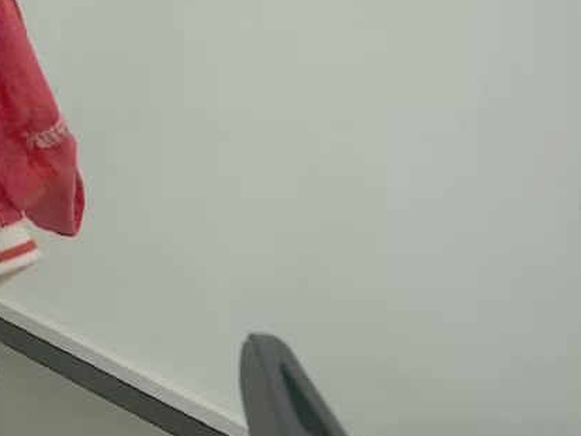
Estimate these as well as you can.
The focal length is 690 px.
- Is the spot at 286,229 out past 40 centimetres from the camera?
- Yep
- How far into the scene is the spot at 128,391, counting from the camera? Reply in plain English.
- The spot at 128,391 sits about 83 centimetres away.
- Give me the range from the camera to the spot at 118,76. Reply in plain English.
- Close to 73 centimetres.
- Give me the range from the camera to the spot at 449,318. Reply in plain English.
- It's roughly 70 centimetres from the lens.
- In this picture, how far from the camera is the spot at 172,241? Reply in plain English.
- It's about 76 centimetres away.
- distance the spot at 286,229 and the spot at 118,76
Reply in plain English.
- Around 24 centimetres.
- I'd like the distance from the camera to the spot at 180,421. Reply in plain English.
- Roughly 82 centimetres.
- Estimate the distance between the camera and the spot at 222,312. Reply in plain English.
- That's 77 centimetres.
